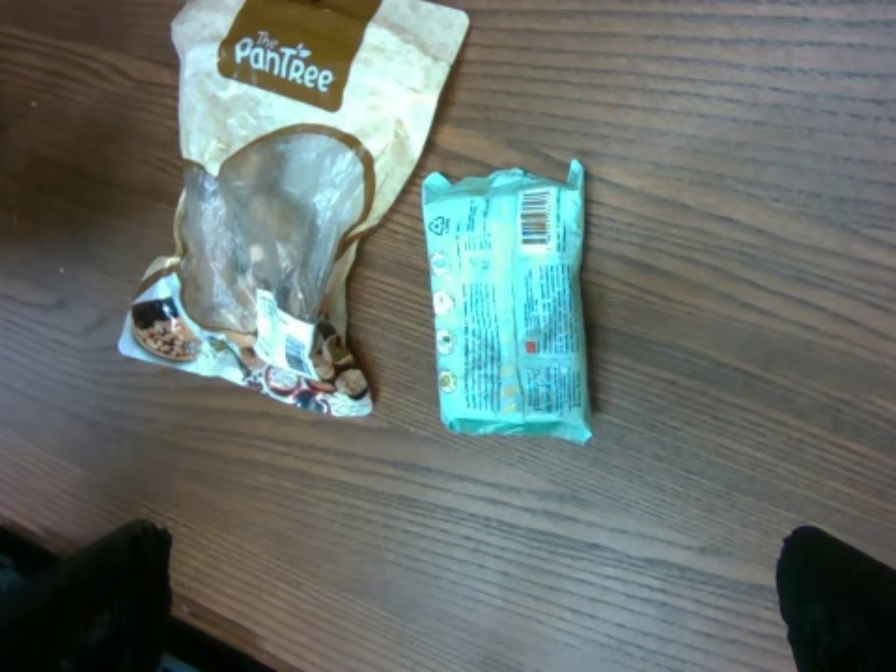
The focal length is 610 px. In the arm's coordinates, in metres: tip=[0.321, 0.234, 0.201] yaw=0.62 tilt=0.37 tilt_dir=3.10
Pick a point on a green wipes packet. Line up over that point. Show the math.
Green wipes packet: at (504, 226)
Where the gripper would land: (616, 321)
Offset right in the image: about -0.049 m
Offset up in the image: about 0.045 m
Image right, in the arm's axes = (cos(yaw), sin(yaw)) = (cos(0.62), sin(0.62)) = (0.814, 0.581)
Image up, in the arm's axes = (-sin(yaw), cos(yaw)) = (-0.581, 0.814)
Move = offset right * image right + offset up * image up = -0.049 * (0.814, 0.581) + 0.045 * (-0.581, 0.814) = (-0.066, 0.008) m
Target = tip + move = (0.321, 0.234) + (-0.066, 0.008) = (0.255, 0.242) m
Length of the move = sqrt((-0.066)^2 + 0.008^2) = 0.066 m
Lined up already (within 0.02 m)? 0.066 >= 0.02, so no
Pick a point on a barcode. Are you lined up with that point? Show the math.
Barcode: at (538, 198)
Where the gripper would land: (616, 321)
Offset right in the image: about -0.035 m
Offset up in the image: about 0.057 m
Image right, in the arm's axes = (cos(yaw), sin(yaw)) = (cos(0.62), sin(0.62)) = (0.814, 0.581)
Image up, in the arm's axes = (-sin(yaw), cos(yaw)) = (-0.581, 0.814)
Move = offset right * image right + offset up * image up = -0.035 * (0.814, 0.581) + 0.057 * (-0.581, 0.814) = (-0.062, 0.026) m
Target = tip + move = (0.321, 0.234) + (-0.062, 0.026) = (0.259, 0.260) m
Length of the move = sqrt((-0.062)^2 + 0.026^2) = 0.067 m
Lined up (within 0.02 m)? 0.067 >= 0.02, so no
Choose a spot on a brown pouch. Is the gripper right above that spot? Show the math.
Brown pouch: at (314, 75)
Where the gripper would land: (616, 321)
Offset right in the image: about -0.143 m
Offset up in the image: about 0.114 m
Image right, in the arm's axes = (cos(yaw), sin(yaw)) = (cos(0.62), sin(0.62)) = (0.814, 0.581)
Image up, in the arm's axes = (-sin(yaw), cos(yaw)) = (-0.581, 0.814)
Move = offset right * image right + offset up * image up = -0.143 * (0.814, 0.581) + 0.114 * (-0.581, 0.814) = (-0.183, 0.010) m
Target = tip + move = (0.321, 0.234) + (-0.183, 0.010) = (0.138, 0.244) m
Length of the move = sqrt((-0.183)^2 + 0.010^2) = 0.183 m
Lined up (within 0.02 m)? 0.183 >= 0.02, so no
